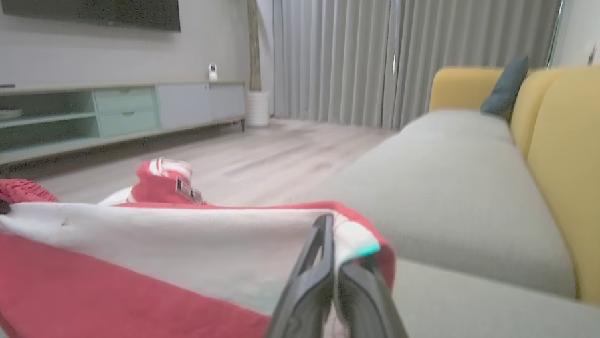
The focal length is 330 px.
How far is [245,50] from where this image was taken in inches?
151.17

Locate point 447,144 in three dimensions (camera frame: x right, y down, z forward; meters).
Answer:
(0.558, -0.095, 1.213)

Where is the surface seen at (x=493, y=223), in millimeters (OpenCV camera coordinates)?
(366, 101, 583)

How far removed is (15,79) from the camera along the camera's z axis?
209.4cm

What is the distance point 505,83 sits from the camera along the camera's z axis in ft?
6.801

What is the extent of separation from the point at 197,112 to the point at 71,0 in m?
1.044

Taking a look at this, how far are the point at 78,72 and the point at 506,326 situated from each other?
2.826 m

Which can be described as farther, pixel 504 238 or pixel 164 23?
pixel 164 23

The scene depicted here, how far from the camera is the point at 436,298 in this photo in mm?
343

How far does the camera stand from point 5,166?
6.557ft

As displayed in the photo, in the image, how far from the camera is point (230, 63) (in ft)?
12.007

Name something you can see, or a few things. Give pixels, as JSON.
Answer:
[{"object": "garment", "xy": [139, 304]}]

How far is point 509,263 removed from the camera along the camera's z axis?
19.99 inches

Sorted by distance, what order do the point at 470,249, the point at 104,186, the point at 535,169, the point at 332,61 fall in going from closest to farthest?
the point at 470,249
the point at 535,169
the point at 104,186
the point at 332,61

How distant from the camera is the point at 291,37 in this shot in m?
4.167

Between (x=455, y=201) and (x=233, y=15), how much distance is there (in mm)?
3510

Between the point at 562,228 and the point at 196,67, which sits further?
the point at 196,67

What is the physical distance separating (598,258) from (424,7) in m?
3.539
